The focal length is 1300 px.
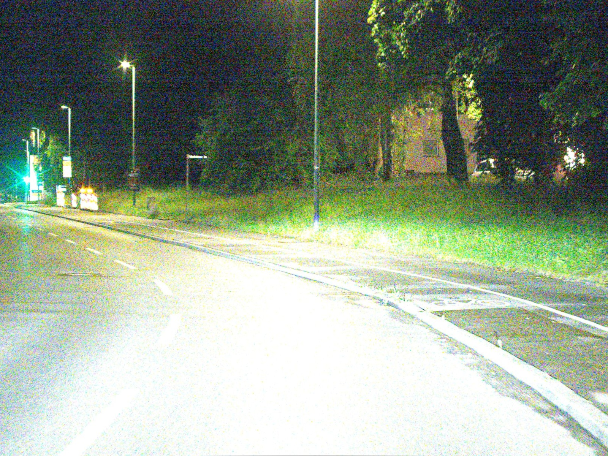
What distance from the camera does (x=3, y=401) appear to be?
8799 mm

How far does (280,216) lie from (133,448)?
3407cm

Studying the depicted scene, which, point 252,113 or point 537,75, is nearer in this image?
point 537,75

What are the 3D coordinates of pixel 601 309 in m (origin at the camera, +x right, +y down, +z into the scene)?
(3.52, 0.96, 15.38)

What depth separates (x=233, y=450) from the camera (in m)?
7.39

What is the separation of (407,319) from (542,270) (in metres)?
7.00

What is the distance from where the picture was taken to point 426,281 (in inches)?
776

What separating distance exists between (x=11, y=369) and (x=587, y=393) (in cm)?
447

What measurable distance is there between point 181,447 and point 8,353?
4.05 meters

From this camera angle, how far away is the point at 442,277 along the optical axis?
20439 millimetres

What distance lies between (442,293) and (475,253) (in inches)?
310

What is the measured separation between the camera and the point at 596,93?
761 inches

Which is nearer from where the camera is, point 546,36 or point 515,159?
point 546,36

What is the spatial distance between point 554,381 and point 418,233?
19.6 metres

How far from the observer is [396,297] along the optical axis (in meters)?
18.2

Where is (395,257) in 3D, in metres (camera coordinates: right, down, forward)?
(1.78, 0.57, 25.51)

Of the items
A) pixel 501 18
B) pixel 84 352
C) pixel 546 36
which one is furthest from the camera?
pixel 501 18

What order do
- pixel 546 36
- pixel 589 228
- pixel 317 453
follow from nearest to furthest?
pixel 317 453, pixel 589 228, pixel 546 36

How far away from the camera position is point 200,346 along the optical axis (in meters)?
12.1

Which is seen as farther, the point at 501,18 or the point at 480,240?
the point at 501,18

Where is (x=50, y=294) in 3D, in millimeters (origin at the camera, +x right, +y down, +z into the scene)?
(-3307, 860, 16999)

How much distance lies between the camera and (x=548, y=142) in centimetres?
4082

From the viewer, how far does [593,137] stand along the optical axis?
1479 inches
